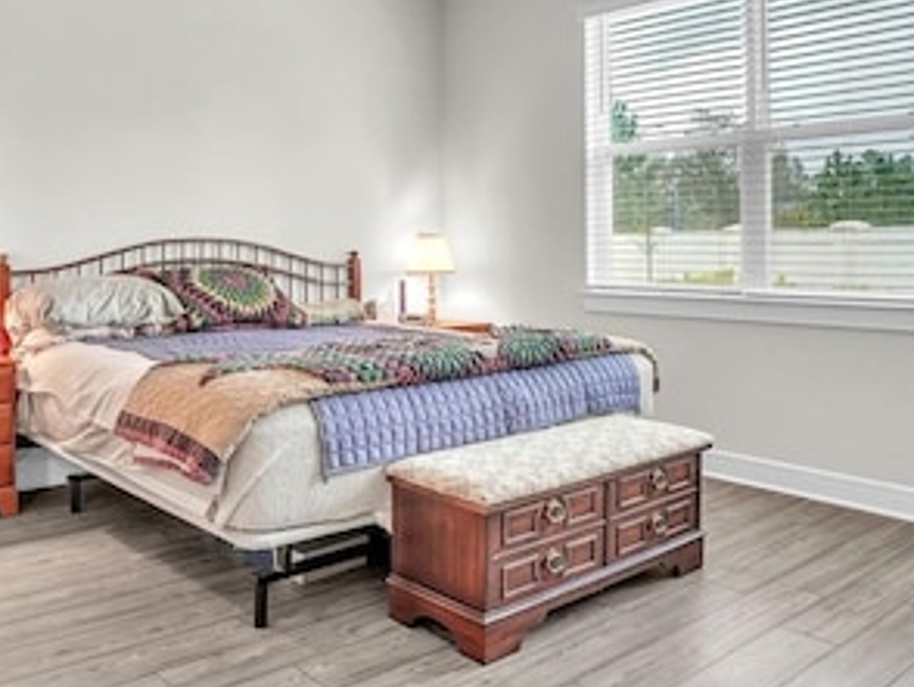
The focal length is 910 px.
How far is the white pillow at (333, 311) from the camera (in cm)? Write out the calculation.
Opposite edges: (304, 316), (365, 308)
Physical span ≈ 31.4 cm
Span in the image = √((365 - 304)² + (316 - 308)²) = 62 px
Distance from the camera = focal length × physical span / span in the image = 910 × 31.4 / 62 = 460.9 cm
